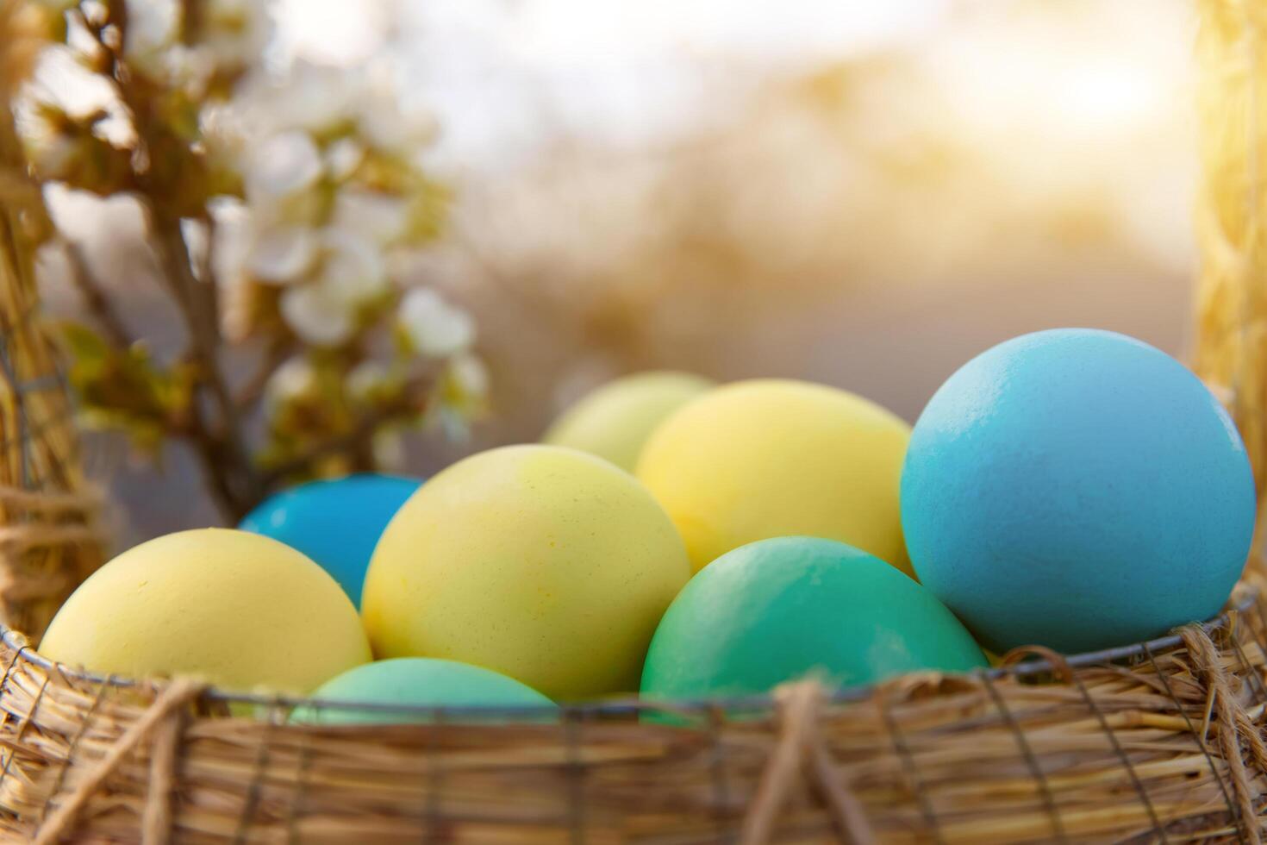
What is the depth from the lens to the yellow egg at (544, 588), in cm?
24.6
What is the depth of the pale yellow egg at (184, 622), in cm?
23.2
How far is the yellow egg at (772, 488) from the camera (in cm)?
27.5
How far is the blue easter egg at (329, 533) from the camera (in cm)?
29.1
